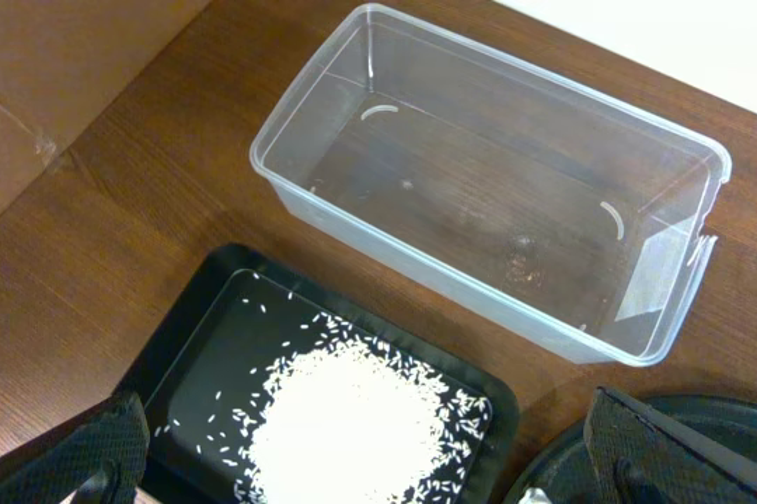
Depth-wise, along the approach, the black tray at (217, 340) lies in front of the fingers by 24.3 centimetres.
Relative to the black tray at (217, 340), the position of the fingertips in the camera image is lower.
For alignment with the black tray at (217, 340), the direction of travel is left.
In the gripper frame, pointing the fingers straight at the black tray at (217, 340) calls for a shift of 12.9 centimetres to the left and 16.5 centimetres down.
